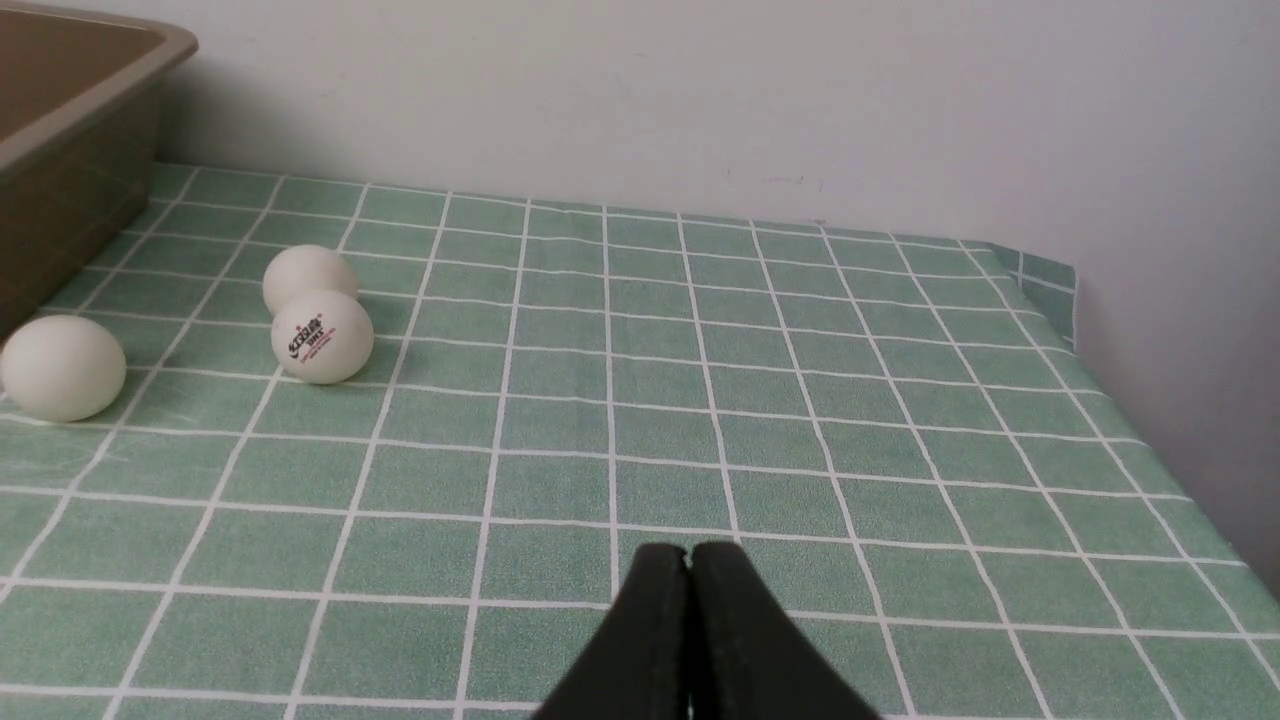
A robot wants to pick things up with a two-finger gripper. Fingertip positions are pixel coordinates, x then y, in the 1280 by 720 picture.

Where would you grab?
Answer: [[224, 367], [419, 350]]

